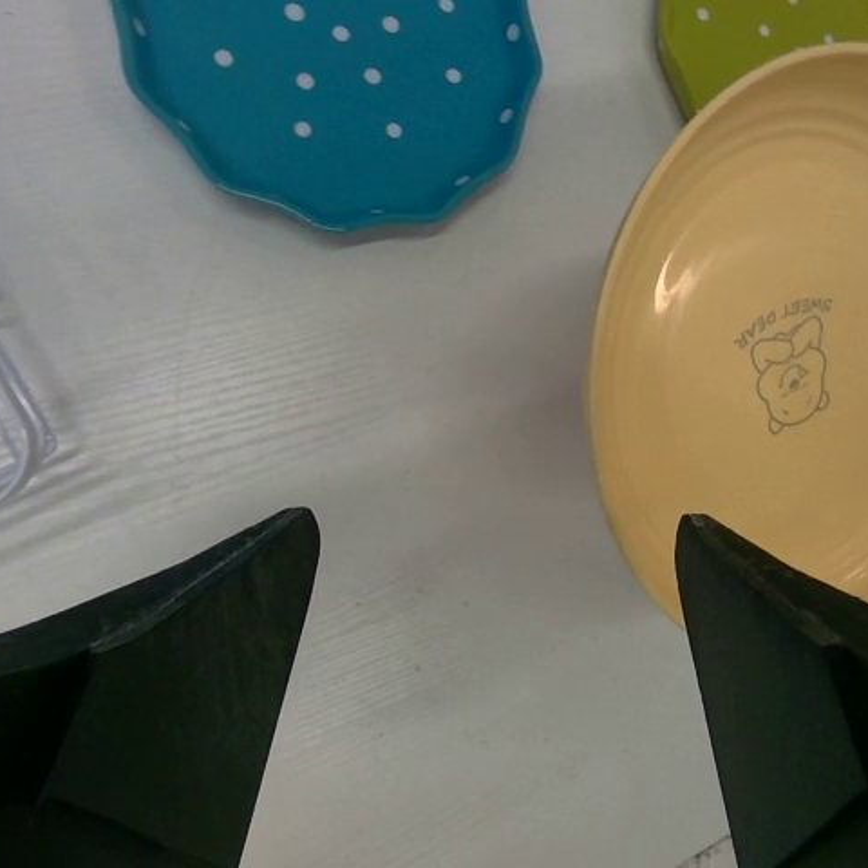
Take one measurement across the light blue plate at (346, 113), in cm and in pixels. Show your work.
Actual size ~ 16.8 cm
Edge pixels: (158, 115), (525, 115)
Apparent size = 525 - 158 = 367 px
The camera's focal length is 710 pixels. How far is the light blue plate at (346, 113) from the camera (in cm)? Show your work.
Depth = focal length * actual size / apparent size = 710 * 16.8 / 367 = 32.5 cm
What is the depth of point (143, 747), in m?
0.083
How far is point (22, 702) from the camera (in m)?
0.063
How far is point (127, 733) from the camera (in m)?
0.079
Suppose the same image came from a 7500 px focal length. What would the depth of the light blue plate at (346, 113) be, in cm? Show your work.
Depth = focal length * actual size / apparent size = 7500 * 16.8 / 367 = 343.3 cm
